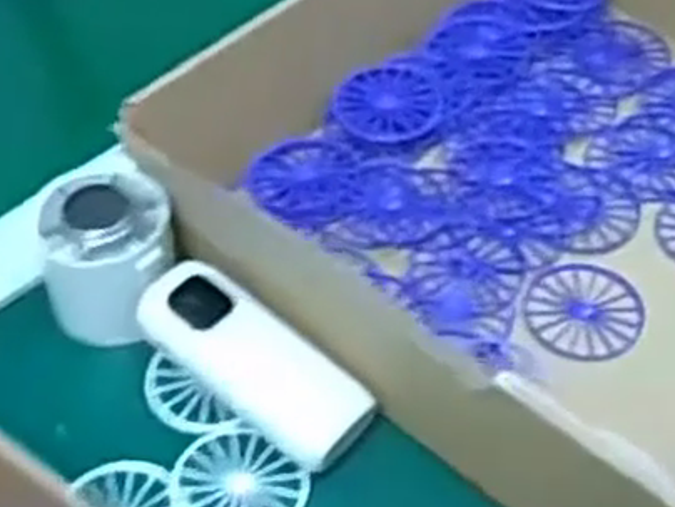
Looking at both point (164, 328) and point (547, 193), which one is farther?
point (547, 193)

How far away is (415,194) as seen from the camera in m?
0.548

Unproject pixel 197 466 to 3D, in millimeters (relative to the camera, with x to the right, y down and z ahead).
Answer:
(-54, 82, 464)

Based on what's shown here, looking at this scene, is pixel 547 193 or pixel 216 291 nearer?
pixel 216 291

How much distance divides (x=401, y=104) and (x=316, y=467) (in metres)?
0.198

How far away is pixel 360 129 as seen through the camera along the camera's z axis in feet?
1.885

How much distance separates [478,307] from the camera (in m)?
0.512

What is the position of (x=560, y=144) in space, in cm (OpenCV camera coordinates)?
(10.6, -5.1, 57.1)

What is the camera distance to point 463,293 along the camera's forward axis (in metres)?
0.516

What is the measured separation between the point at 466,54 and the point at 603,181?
3.82 inches

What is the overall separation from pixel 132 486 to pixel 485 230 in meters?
0.191

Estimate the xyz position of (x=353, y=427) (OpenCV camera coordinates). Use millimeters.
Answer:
(6, 67, 462)

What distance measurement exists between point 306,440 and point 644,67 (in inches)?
11.04

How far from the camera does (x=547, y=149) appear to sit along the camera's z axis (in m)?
0.566

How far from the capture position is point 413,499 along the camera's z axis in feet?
1.505

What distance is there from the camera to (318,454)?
1.501 feet

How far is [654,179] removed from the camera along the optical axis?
561 millimetres

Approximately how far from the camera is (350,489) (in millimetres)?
462

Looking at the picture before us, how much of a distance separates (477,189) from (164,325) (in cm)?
16.1

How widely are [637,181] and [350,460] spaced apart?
201 mm
